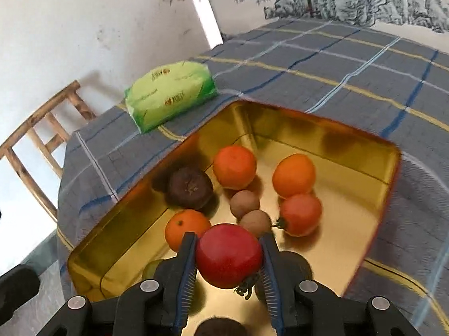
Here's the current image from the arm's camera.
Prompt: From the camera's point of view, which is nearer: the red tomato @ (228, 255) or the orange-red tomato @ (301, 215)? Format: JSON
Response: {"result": "red tomato"}

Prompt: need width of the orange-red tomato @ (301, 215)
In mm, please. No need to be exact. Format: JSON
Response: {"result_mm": 32}

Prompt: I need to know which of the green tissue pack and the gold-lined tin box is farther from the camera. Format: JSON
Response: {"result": "green tissue pack"}

